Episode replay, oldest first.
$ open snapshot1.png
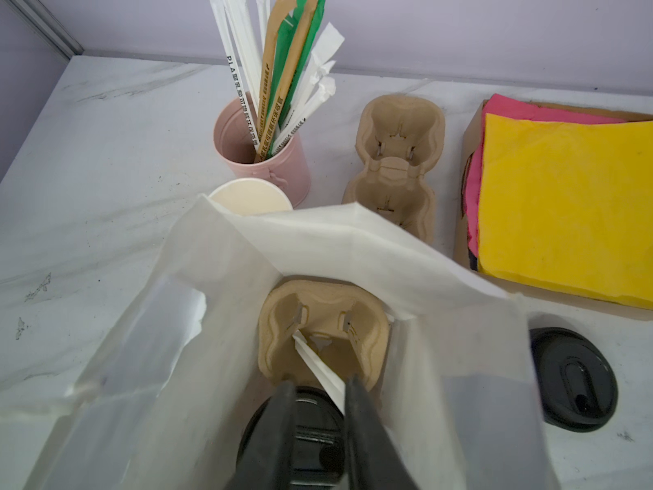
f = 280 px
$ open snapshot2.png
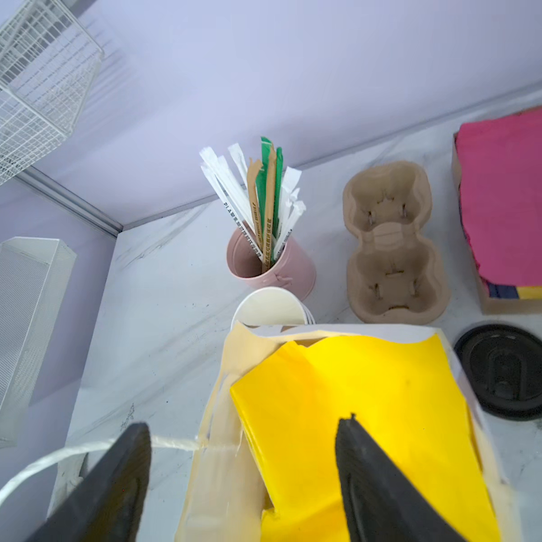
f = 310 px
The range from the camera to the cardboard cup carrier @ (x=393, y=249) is 0.376m.
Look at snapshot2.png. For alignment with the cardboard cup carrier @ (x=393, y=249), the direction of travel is right.
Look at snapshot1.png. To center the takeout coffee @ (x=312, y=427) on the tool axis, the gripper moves 0.002m to the left and 0.111m down.
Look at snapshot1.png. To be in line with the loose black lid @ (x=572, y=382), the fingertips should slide 0.249m to the right.
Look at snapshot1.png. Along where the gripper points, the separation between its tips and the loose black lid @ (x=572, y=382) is 0.114m.
